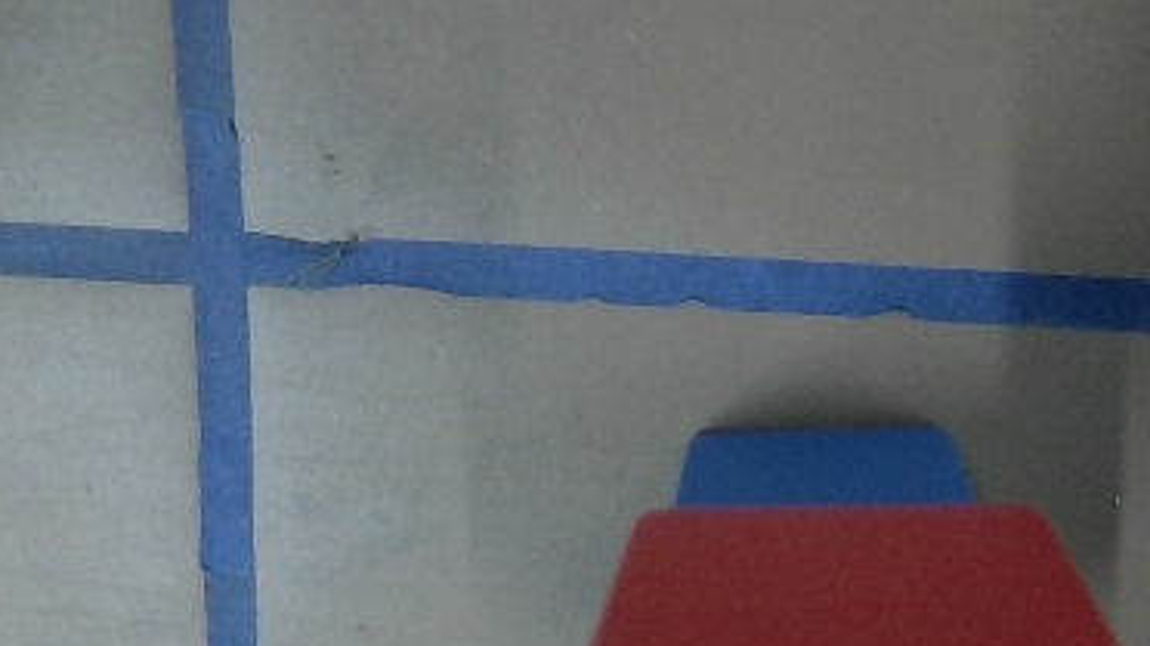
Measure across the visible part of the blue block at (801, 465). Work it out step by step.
Physical size ≈ 4.8 cm
Opposite edges: (684, 465), (962, 465)
Size in the image = 962 - 684 = 278 px
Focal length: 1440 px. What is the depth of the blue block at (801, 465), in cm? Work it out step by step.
Depth = focal length * physical size / size in the image = 1440 * 4.8 / 278 = 24.9 cm
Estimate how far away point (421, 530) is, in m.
0.271
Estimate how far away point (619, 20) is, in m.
0.244
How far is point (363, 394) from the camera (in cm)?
26.4
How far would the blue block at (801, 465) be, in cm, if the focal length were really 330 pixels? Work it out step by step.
Depth = focal length * physical size / size in the image = 330 * 4.8 / 278 = 5.7 cm
